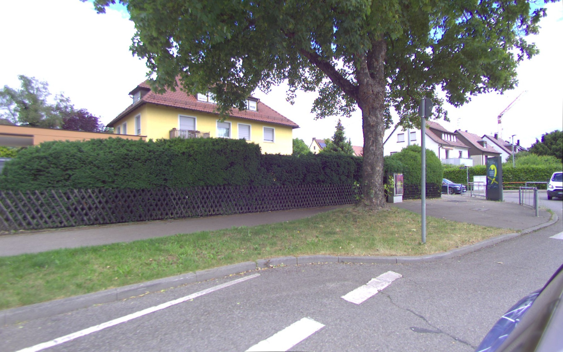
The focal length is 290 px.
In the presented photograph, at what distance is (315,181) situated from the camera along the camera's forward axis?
12058 millimetres

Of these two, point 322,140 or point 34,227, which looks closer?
point 34,227

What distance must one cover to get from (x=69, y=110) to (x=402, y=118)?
35957mm

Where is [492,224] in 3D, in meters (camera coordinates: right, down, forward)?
(6.14, 1.44, 8.33)

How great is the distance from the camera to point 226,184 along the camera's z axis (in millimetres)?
9711

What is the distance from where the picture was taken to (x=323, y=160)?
12700 mm

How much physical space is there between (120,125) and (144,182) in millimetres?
22234

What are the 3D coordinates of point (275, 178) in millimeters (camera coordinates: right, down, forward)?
(-91, 210, 11098)

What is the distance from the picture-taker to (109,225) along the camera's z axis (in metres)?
7.46

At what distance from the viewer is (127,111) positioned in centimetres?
2327

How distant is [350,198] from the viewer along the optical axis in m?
13.1

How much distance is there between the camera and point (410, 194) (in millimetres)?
15788

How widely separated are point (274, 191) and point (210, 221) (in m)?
3.03

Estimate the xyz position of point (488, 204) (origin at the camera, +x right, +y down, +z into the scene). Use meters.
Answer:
(10.02, 1.44, 13.85)

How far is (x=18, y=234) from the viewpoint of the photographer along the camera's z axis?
6.40m

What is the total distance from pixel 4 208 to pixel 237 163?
5816 millimetres

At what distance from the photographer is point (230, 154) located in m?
9.64

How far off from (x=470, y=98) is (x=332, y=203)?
6.55m

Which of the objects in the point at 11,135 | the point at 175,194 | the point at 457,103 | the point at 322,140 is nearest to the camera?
the point at 175,194

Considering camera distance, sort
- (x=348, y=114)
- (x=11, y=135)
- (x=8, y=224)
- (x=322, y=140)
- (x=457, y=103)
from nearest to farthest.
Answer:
(x=8, y=224)
(x=457, y=103)
(x=348, y=114)
(x=11, y=135)
(x=322, y=140)

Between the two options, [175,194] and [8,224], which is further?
[175,194]

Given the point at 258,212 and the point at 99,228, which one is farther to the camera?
the point at 258,212

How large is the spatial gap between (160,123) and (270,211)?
15257mm
